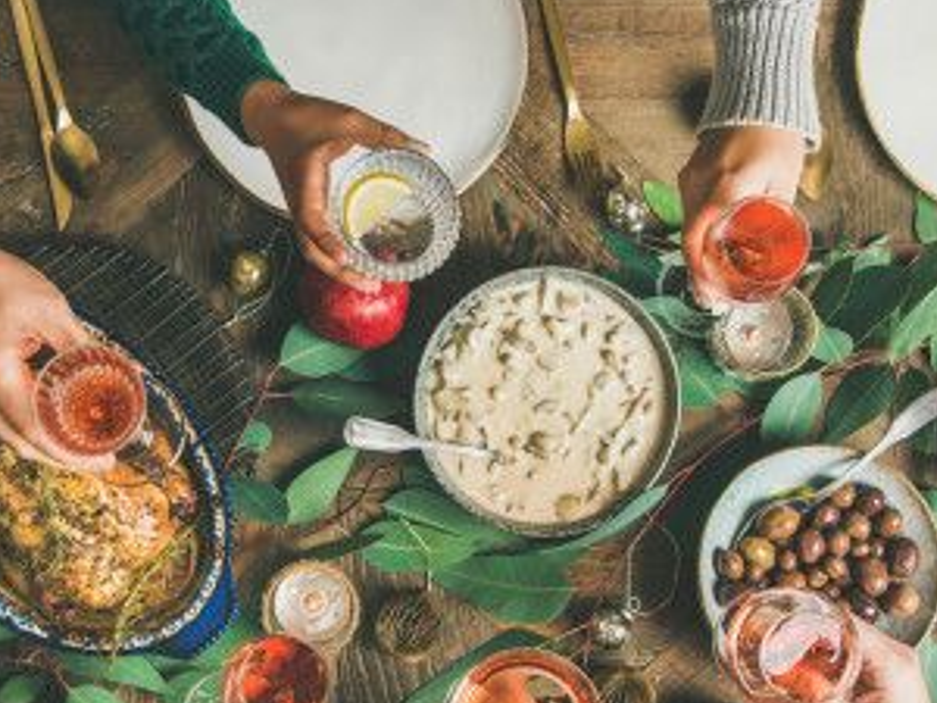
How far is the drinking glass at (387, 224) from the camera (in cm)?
121.4
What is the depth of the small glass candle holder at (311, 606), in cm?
131.8
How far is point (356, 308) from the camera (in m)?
1.27
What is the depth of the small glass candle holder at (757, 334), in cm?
131.8
